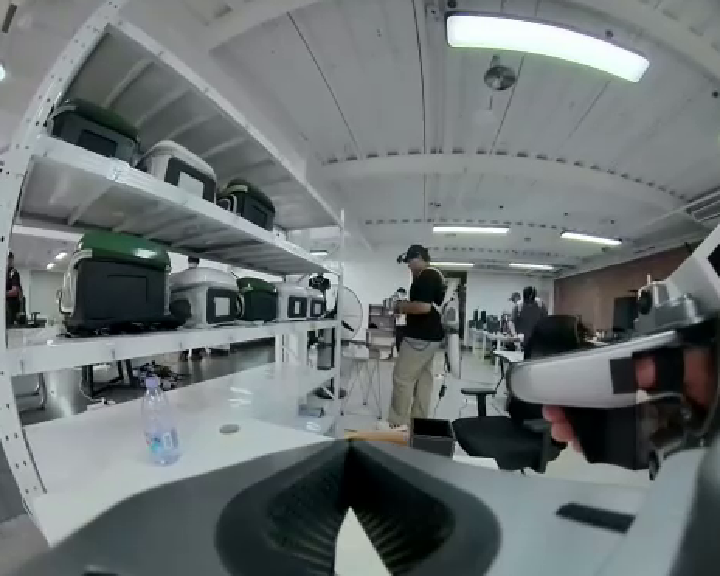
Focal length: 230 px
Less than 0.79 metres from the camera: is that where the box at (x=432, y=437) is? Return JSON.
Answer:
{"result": true}
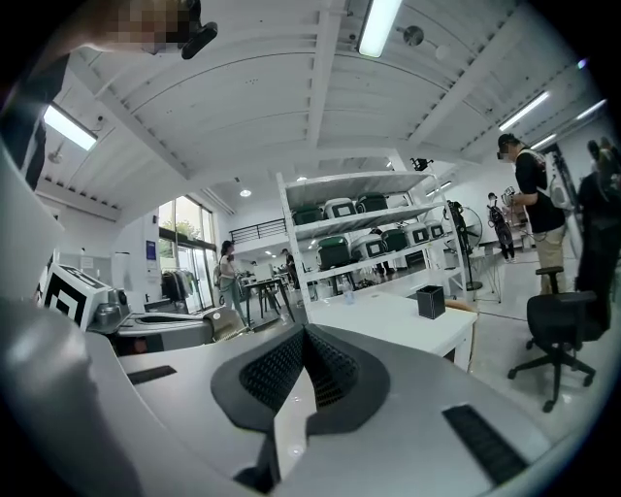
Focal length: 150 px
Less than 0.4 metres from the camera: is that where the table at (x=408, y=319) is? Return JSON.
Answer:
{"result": false}
